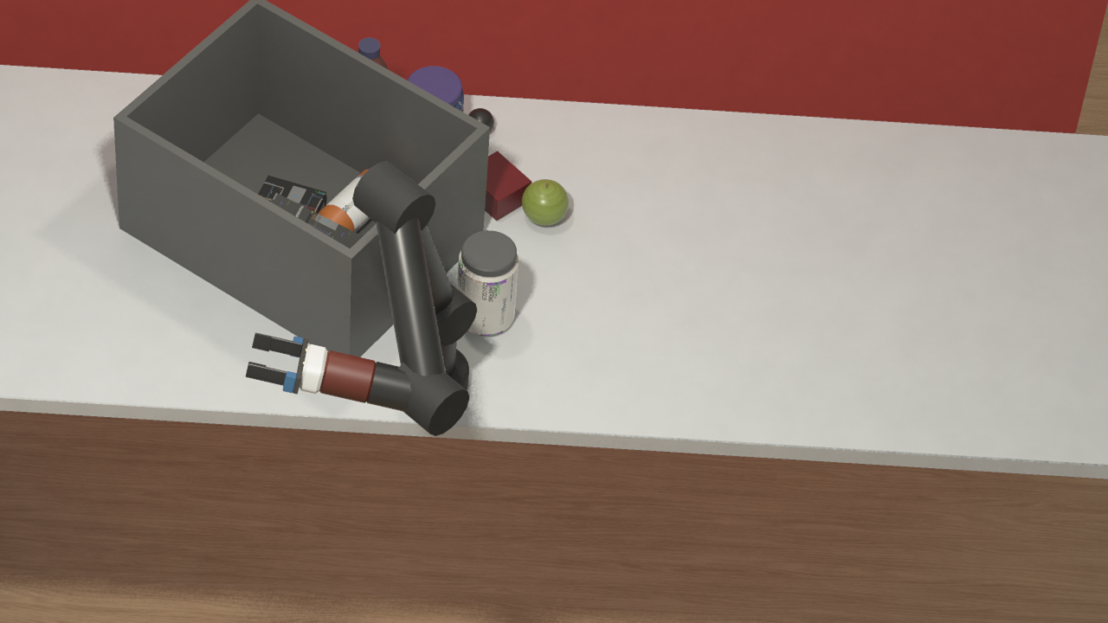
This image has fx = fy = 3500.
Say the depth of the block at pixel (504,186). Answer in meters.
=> 4.8 metres
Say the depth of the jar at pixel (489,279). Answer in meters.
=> 4.6 metres
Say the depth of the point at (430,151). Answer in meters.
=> 4.8 metres
